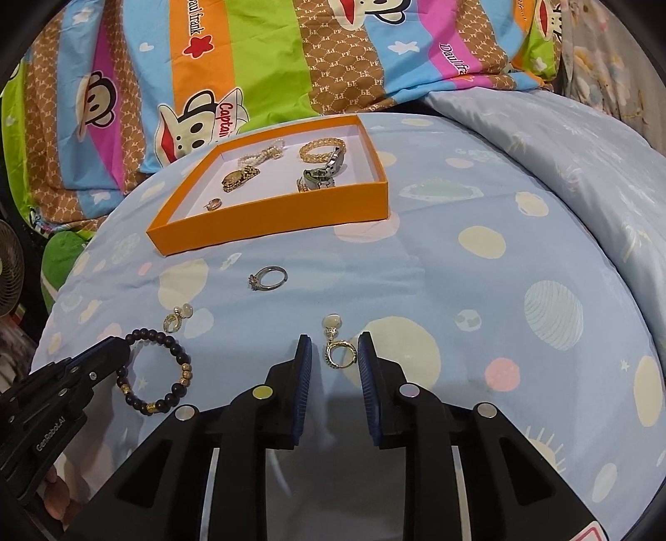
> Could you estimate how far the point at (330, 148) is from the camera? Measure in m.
Maybe 0.286 meters.
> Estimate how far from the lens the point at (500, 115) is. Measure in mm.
The camera is 255 millimeters from the point at (500, 115).
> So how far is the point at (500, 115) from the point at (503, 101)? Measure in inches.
Approximately 4.7 inches.
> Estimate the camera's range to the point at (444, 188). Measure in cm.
20.3 centimeters or so.
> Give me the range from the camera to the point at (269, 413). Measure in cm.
Estimated at 6.8 centimeters.
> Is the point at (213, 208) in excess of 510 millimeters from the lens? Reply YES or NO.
NO
